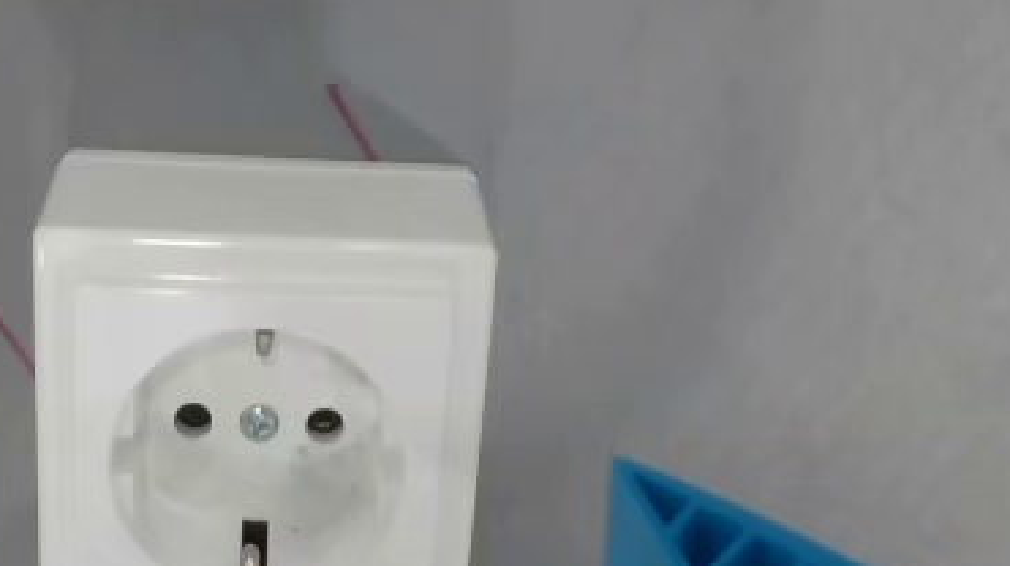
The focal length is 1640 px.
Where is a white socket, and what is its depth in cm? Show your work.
Location: (259, 327)
Edge pixels: (40, 393), (481, 412)
Size in the image = √((481 - 40)² + (412 - 393)²) = 441 px
Physical size ≈ 5.8 cm
Distance from the camera = focal length × physical size / size in the image = 1640 × 5.8 / 441 = 21.6 cm
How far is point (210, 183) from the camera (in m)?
0.233
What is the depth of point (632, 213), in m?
0.256
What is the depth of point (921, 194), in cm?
25.5
